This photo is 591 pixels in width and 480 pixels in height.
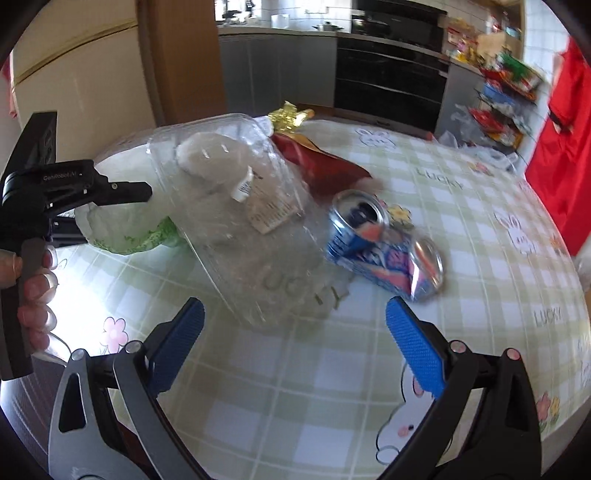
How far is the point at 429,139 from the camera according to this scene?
115.8 centimetres

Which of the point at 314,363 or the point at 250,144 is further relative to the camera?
the point at 250,144

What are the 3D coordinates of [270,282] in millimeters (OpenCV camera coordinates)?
(-22, 38, 187)

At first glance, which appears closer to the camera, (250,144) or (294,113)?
(250,144)

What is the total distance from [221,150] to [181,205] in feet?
0.209

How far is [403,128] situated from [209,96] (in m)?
1.561

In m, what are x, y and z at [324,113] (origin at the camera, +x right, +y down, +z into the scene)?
(0.253, -1.092, 1.807)

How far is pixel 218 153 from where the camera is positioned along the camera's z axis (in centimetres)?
18.0

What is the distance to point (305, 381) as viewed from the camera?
0.139 metres

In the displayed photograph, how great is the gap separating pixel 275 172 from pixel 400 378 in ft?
0.670

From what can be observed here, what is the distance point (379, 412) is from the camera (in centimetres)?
11.9

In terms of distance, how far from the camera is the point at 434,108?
1361 millimetres

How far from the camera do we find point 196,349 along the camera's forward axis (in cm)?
15.1

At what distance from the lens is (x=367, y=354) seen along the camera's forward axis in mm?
151

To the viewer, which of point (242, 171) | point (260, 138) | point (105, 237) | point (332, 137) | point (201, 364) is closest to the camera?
point (105, 237)

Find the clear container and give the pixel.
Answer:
[236, 207]

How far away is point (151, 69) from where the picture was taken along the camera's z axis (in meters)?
0.524

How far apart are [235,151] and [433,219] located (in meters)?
0.241
